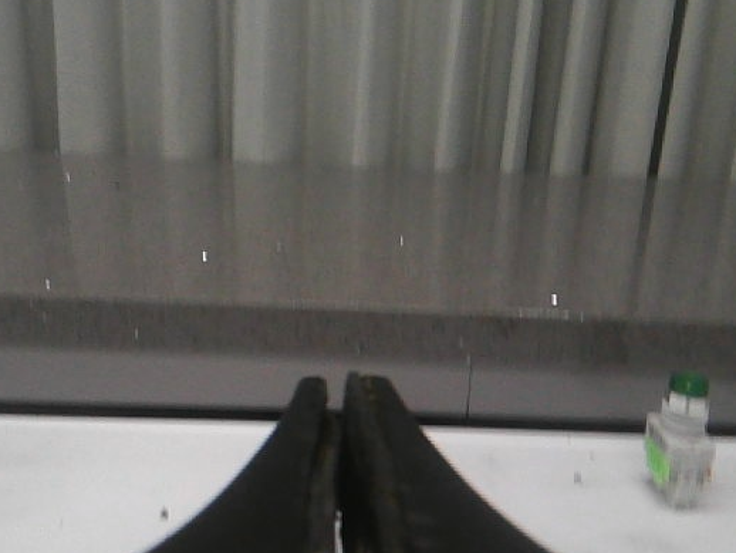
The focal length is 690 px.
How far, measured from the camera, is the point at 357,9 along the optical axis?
3.357 feet

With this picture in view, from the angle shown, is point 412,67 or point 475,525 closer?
point 475,525

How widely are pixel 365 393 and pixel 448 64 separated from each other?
3.284 ft

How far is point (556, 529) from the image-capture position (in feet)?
1.436

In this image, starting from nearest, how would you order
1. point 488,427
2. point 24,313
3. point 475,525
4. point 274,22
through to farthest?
point 475,525
point 24,313
point 488,427
point 274,22

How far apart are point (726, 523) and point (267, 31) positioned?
2.804ft

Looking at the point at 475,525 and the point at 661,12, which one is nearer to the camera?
the point at 475,525

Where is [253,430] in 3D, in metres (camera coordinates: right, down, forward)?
(-0.087, 0.117, 0.532)

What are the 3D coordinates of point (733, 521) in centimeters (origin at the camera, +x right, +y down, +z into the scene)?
(23.2, 15.5, 45.5)

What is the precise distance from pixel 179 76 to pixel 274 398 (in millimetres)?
674

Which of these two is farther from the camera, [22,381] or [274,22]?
[274,22]

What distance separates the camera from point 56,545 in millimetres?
395

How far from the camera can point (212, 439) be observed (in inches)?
20.27

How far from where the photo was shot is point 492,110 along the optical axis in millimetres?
1086

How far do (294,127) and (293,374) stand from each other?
0.638 metres

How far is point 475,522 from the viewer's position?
0.076 meters

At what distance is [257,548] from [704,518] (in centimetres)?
46.6

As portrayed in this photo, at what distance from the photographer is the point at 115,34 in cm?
103.8

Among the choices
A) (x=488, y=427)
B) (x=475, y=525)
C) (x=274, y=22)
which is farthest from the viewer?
(x=274, y=22)

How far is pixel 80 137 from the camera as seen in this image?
1.071 metres

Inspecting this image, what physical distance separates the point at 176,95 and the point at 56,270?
22.08 inches

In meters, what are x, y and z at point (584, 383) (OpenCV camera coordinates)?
(0.167, 0.082, 0.548)

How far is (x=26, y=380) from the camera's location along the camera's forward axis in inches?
20.83
